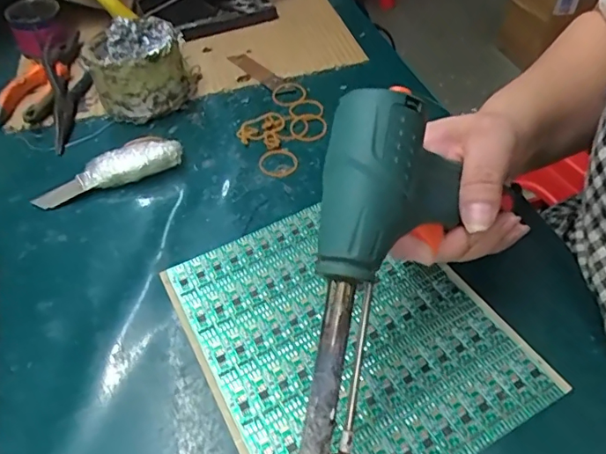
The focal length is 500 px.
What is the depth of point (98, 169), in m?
0.387
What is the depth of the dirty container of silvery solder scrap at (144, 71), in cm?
45.8
